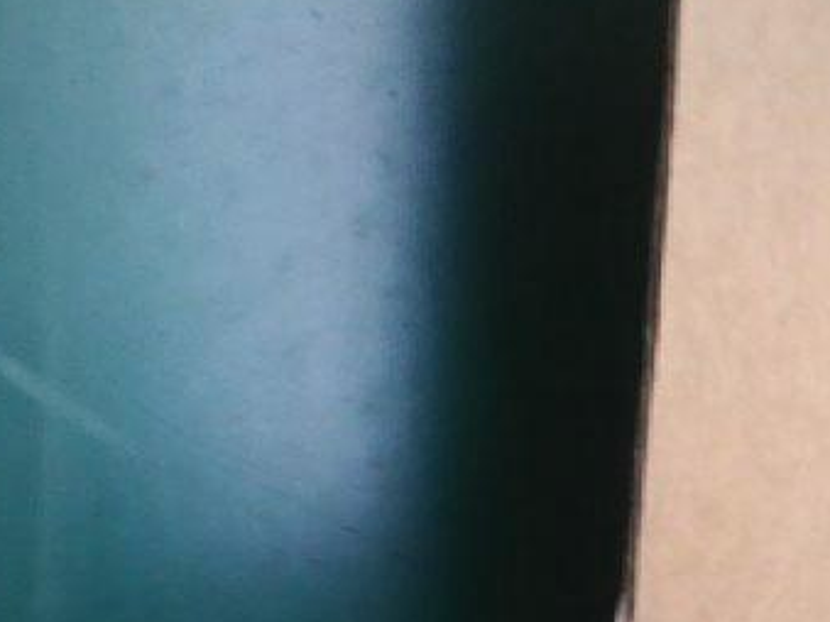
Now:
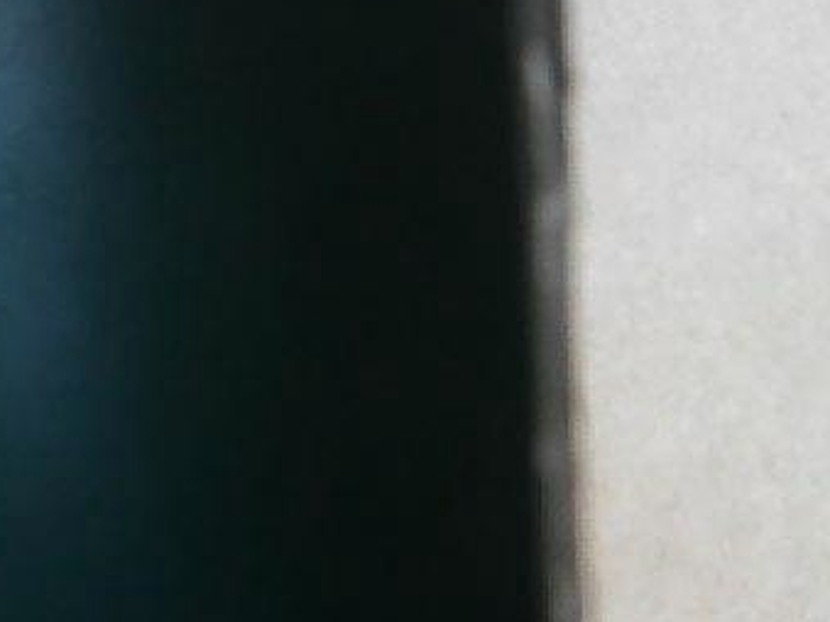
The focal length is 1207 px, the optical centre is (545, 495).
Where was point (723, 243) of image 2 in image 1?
out of view
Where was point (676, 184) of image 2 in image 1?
out of view
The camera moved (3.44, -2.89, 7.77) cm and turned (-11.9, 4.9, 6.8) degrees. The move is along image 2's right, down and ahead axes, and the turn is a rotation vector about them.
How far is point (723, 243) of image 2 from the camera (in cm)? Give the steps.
Match in image 1: out of view, so can't triangulate
Estimated depth: about 16.4 cm
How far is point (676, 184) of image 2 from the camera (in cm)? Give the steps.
Match in image 1: out of view, so can't triangulate
Estimated depth: about 15.9 cm
